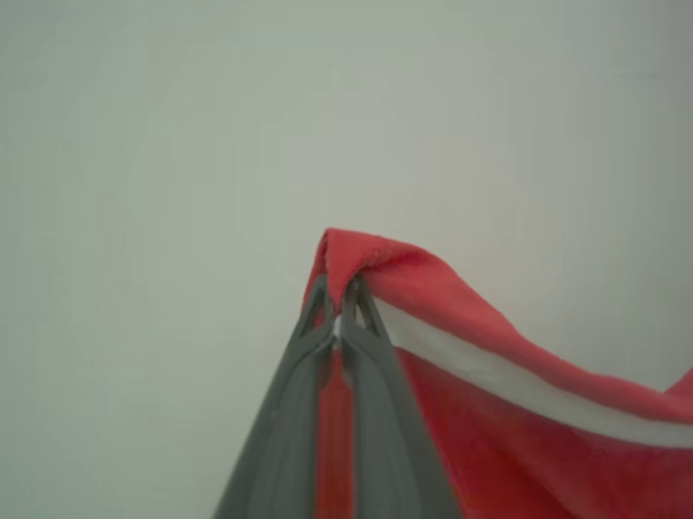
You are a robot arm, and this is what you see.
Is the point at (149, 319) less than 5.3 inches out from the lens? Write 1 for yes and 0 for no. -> 0
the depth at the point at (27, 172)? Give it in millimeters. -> Roughly 316 millimeters
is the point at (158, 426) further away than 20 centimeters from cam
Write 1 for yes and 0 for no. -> 1
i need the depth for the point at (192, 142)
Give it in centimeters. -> Roughly 36 centimeters
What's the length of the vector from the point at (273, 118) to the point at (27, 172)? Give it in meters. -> Roughly 0.25 meters
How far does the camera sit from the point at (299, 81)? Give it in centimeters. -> Roughly 39 centimeters
